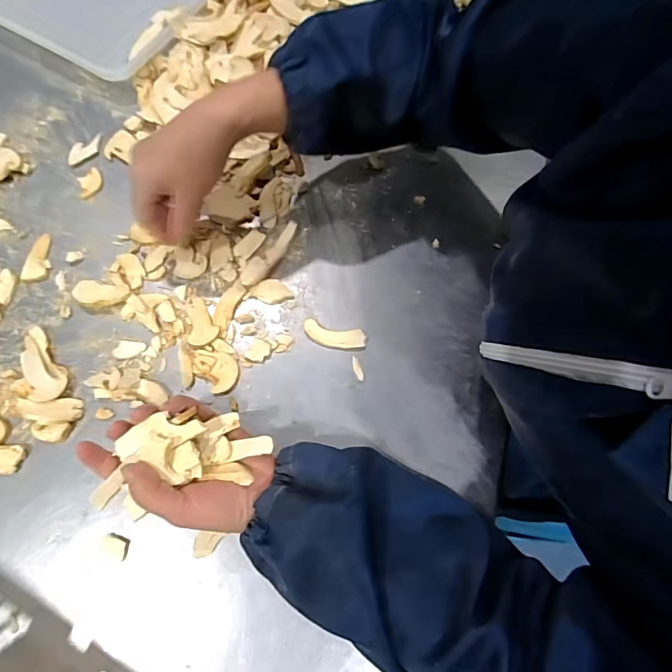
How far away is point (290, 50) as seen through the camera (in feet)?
1.104

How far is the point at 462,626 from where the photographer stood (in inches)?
11.06

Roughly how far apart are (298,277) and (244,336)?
80 millimetres

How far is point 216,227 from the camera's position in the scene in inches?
17.54

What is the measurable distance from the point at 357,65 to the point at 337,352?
23.2 centimetres

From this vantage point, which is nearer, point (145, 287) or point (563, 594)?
point (563, 594)

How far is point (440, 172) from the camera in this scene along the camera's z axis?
0.472 metres

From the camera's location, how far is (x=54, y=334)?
404mm

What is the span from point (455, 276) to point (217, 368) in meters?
0.245

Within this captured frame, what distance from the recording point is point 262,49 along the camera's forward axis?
1.563 feet

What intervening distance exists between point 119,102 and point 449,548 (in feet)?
1.844

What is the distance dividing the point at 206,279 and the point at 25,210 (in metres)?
0.202

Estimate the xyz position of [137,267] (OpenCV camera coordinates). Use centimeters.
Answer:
(-19.2, -6.6, 42.5)

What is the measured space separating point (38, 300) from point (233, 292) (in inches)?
7.17

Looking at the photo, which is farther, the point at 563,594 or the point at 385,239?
the point at 385,239

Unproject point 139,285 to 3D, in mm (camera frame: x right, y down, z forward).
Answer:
(-187, -48, 419)

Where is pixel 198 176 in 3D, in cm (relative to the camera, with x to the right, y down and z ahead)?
(-10.8, -12.4, 34.5)

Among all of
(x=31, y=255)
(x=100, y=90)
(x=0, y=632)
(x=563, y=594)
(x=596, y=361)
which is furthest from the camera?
(x=100, y=90)

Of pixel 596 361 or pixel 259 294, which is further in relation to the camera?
pixel 259 294

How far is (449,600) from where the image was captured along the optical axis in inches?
11.53

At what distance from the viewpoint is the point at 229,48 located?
494 mm

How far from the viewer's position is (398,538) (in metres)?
0.321

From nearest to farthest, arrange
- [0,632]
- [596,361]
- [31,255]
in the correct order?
[596,361]
[0,632]
[31,255]
